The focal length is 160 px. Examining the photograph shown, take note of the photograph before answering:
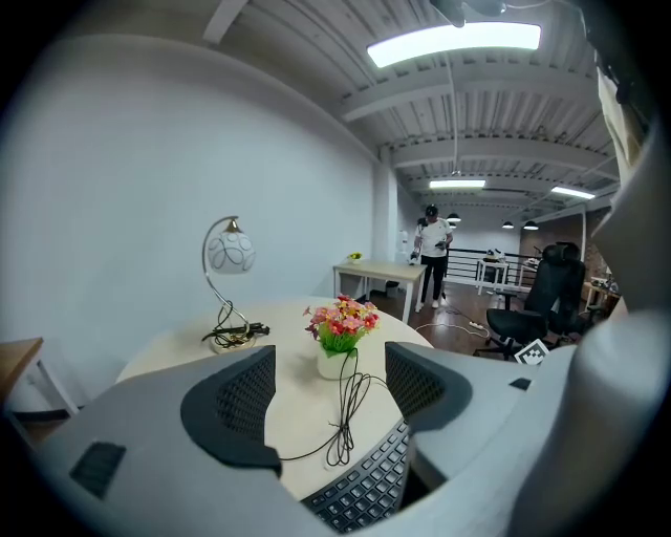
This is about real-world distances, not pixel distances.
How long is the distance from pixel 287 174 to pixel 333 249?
1.063 metres

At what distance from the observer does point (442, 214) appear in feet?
17.113

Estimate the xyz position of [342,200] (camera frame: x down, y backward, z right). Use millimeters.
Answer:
(-896, -2071, 119)

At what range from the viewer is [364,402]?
0.908 feet

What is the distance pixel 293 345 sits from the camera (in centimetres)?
48.6

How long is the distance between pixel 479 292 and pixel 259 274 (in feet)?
14.809

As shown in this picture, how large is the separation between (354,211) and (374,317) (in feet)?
7.312

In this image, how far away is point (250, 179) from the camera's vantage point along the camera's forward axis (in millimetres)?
1076

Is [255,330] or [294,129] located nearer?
[255,330]

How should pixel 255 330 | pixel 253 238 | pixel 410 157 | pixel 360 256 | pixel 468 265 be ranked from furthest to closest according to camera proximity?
pixel 468 265 > pixel 410 157 > pixel 360 256 > pixel 253 238 > pixel 255 330

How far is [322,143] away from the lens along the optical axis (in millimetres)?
1603

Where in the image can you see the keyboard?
[367,492]

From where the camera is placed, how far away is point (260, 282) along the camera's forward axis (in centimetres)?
130.0

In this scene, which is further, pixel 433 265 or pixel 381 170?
pixel 381 170

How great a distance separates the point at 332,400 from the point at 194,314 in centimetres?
115.5

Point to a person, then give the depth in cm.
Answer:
(432,253), 234.3 cm

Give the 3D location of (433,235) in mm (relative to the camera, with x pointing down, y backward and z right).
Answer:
(-492, -2265, 1598)

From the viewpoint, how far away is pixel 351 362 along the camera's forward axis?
355 millimetres

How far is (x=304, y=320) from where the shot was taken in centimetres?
66.8
